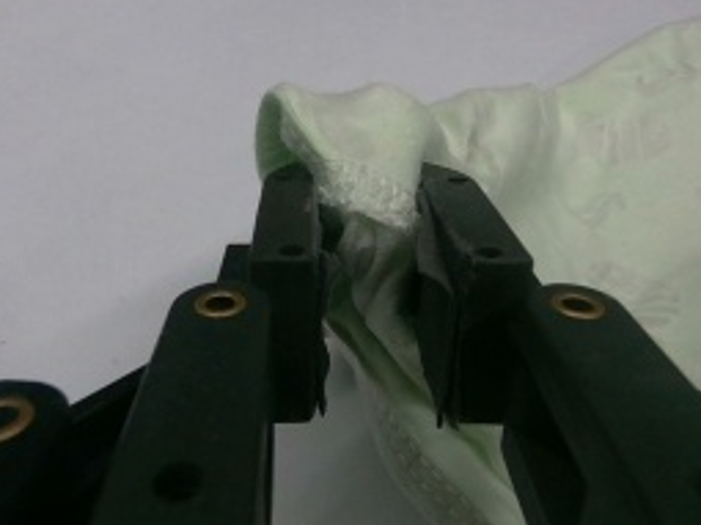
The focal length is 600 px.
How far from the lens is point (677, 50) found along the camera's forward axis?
0.681 ft

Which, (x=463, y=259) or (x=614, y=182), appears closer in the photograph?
(x=463, y=259)

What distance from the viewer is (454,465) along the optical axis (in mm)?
105

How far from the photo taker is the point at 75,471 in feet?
0.203

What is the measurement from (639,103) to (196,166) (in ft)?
0.470

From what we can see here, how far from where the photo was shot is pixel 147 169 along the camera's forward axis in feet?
0.591

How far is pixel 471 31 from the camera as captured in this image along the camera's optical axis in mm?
233

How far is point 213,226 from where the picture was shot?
16.8 cm

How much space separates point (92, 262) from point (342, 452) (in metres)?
0.084

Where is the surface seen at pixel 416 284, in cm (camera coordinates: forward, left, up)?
(9.4, -1.0, -0.3)

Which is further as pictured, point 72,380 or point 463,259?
point 72,380

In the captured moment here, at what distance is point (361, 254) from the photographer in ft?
0.303

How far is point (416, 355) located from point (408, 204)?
1.00 inches

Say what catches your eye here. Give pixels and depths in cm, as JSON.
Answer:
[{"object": "cloth", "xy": [650, 182], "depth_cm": 17.6}]

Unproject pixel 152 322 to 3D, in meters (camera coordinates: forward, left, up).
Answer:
(0.149, 0.050, -0.015)

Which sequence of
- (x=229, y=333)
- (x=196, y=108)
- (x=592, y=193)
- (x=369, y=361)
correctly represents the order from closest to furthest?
(x=229, y=333) → (x=369, y=361) → (x=592, y=193) → (x=196, y=108)

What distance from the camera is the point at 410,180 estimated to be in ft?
0.306
